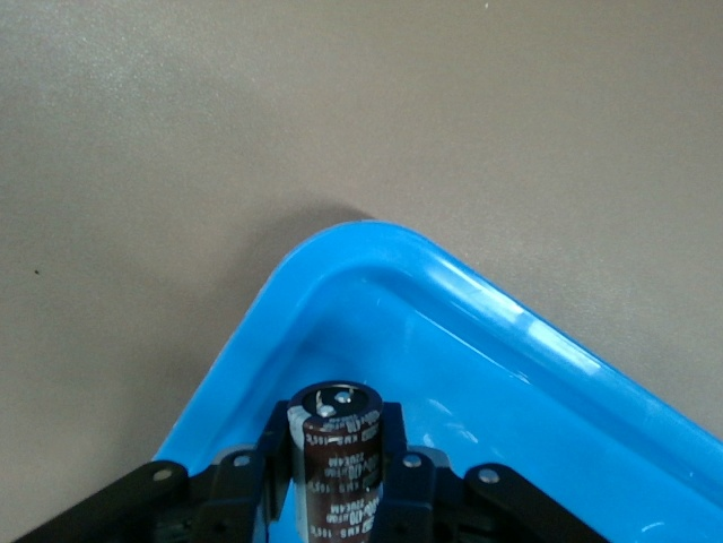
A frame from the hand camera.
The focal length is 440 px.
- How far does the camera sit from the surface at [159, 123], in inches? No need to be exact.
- Depth: 6 inches.
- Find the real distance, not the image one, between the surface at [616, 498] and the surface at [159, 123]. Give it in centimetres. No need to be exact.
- The distance is about 25 centimetres.
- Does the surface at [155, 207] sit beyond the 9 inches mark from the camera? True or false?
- false
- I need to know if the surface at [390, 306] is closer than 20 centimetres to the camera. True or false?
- true
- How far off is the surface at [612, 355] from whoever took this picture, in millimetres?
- Close to 188 millimetres.
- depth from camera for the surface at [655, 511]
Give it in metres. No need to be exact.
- 0.20 metres from the camera.
